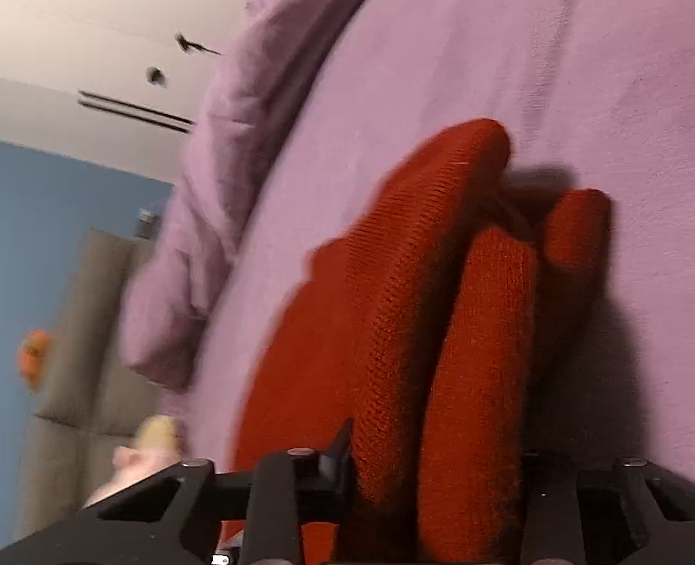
> Given 80 cm, is the spot at (20, 279) nearer the camera than that?
No.
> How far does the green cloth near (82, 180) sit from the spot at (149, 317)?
I don't see the green cloth anywhere in the frame.
> The duvet near (201, 172) and the spot at (592, 273): distance?
Looks like 86.4 cm.
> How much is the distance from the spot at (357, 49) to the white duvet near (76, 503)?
No white duvet in view, so I can't say.
> The spot at (465, 219) vs the spot at (545, 94): is the first one farther from the camera?
No.
